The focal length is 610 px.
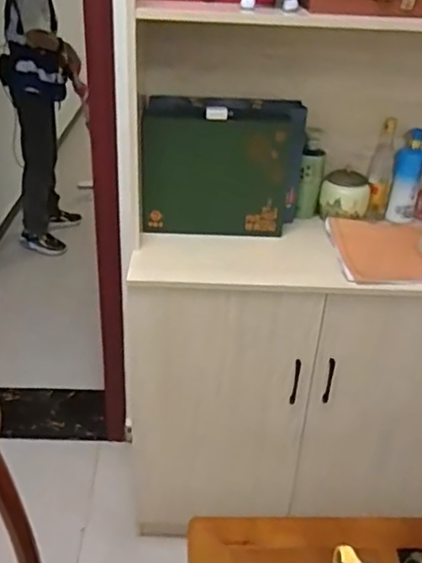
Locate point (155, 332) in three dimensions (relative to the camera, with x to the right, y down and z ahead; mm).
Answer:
(-133, 124, 1463)

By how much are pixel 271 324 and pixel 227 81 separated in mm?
582

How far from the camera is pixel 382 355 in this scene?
141.2 cm

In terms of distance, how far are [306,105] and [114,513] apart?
1.240 metres

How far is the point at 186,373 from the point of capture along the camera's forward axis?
1.460 meters

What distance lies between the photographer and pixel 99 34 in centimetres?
143.5

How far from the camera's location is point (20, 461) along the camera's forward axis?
186.1cm

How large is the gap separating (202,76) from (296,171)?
31.3 cm

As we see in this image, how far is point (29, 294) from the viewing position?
94.76 inches

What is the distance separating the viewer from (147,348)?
1.488 metres

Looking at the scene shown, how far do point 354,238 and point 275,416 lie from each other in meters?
0.463

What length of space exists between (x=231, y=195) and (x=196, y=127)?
0.572ft

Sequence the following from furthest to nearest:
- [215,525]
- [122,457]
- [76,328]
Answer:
[76,328] → [122,457] → [215,525]

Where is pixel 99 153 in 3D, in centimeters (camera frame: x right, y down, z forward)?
(-28.3, -32.1, 157.8)

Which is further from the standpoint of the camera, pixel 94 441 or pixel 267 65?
pixel 94 441

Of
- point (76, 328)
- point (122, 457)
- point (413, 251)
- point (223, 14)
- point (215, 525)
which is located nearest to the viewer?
point (215, 525)

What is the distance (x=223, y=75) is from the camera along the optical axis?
1474 millimetres

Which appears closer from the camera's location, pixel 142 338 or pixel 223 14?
pixel 223 14

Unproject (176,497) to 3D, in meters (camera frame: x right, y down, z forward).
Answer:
(-0.090, 0.556, 1.536)

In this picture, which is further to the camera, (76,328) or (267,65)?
(76,328)

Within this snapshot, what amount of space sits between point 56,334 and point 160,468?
878 millimetres

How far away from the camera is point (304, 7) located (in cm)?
125.3

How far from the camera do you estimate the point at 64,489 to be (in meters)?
1.809
